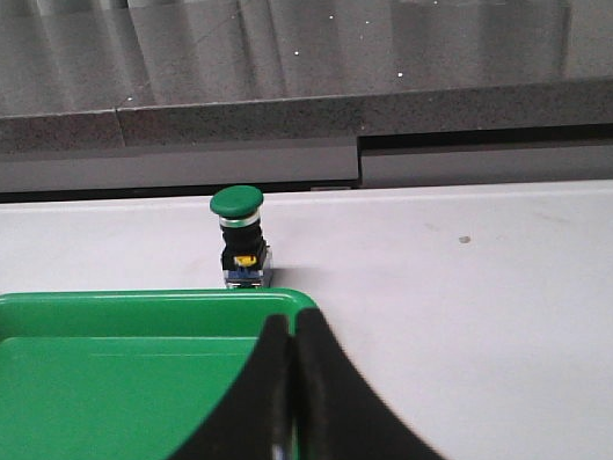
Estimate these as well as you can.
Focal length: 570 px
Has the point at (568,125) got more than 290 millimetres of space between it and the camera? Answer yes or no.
yes
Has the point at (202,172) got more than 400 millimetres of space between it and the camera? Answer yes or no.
yes
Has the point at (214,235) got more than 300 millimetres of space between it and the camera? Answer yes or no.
yes
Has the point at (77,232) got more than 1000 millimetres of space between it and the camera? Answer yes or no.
no
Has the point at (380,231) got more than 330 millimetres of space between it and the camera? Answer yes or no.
yes
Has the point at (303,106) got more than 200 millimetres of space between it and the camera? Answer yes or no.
yes
